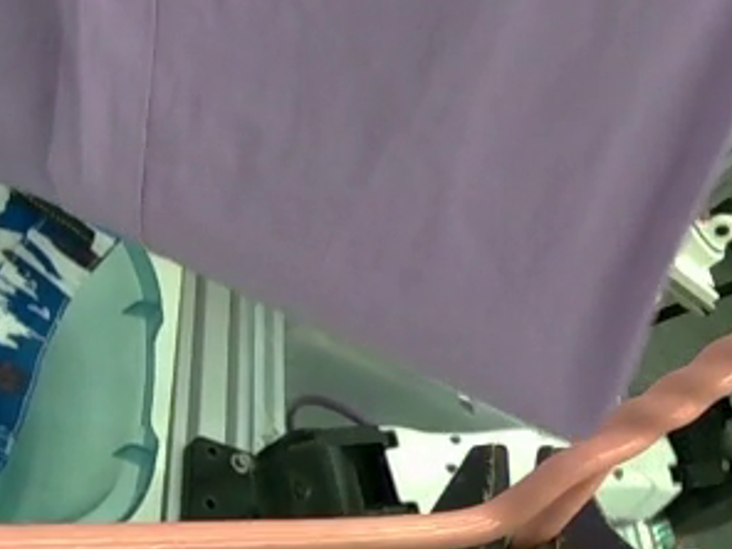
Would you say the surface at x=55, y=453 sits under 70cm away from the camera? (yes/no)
Yes.
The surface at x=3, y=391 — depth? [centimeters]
About 52.5cm.
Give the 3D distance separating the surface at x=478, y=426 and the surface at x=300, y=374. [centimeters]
About 18.2cm.
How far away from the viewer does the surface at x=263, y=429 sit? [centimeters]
About 71.4cm.
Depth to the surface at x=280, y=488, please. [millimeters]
About 525mm.
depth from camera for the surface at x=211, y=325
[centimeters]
About 74.3cm.
